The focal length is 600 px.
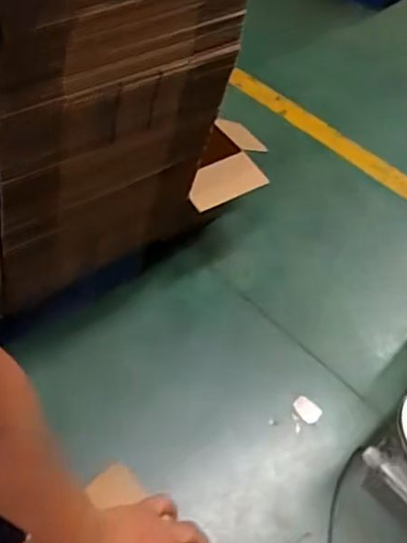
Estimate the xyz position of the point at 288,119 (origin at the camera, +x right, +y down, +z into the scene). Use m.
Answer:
(0.308, -0.548, 2.156)

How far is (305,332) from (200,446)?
1.444 feet

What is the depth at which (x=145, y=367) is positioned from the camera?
1594 mm

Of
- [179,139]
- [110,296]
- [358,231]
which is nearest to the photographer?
[179,139]

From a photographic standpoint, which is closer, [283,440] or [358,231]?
[283,440]

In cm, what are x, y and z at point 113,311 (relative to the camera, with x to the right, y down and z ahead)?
(-24.3, 10.4, 163.6)

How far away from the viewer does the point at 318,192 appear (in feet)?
6.62

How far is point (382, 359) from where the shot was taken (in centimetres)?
170.7

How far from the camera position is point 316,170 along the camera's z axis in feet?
6.70

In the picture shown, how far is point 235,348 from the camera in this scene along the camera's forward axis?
1638mm

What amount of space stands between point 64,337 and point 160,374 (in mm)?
261

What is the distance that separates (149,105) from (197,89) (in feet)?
0.37

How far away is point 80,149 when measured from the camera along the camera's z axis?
108.9cm

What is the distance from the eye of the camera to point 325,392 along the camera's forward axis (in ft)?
5.32

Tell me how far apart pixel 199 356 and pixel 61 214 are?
598mm

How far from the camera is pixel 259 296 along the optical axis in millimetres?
1815

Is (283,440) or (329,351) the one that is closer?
(283,440)

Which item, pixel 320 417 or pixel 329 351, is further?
pixel 329 351

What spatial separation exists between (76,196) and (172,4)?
1.429 ft

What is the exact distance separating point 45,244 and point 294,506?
0.78 metres

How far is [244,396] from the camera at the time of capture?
157.9 centimetres

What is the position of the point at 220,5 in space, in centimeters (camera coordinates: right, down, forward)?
(3.5, -47.6, 102.8)

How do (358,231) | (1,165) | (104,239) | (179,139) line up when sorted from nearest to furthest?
(1,165), (179,139), (104,239), (358,231)
